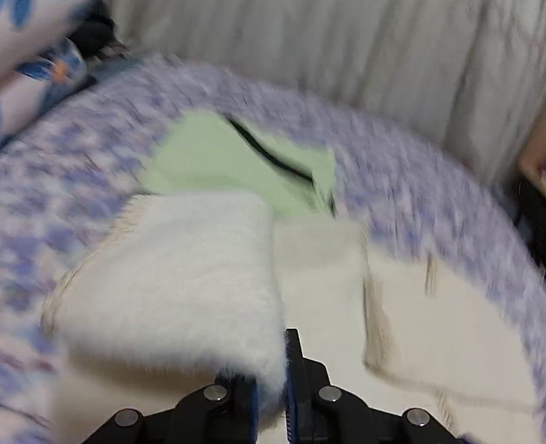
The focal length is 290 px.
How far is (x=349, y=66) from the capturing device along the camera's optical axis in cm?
109.9

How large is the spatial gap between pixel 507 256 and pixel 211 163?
0.822 metres

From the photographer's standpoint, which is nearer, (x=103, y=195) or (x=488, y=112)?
(x=103, y=195)

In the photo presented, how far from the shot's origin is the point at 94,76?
68.7 cm

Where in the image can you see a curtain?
[315,21]

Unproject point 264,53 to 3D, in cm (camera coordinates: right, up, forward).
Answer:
(-3.1, 74.6, 109.5)

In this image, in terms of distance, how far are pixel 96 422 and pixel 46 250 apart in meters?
0.201

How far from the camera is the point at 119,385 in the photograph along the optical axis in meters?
0.175

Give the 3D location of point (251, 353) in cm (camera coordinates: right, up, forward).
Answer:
(-0.6, -3.9, 7.9)

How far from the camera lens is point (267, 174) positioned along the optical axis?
0.438m

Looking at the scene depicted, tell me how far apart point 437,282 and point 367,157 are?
0.398m

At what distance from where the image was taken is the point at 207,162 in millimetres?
387

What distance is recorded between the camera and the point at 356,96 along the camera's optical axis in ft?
3.881

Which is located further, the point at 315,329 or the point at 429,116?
the point at 429,116

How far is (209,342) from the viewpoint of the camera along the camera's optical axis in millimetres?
81

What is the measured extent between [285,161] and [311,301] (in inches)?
10.41

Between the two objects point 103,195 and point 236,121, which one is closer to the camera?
point 103,195

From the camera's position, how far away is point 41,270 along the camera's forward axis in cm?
22.7

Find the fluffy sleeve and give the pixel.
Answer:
[175,276]
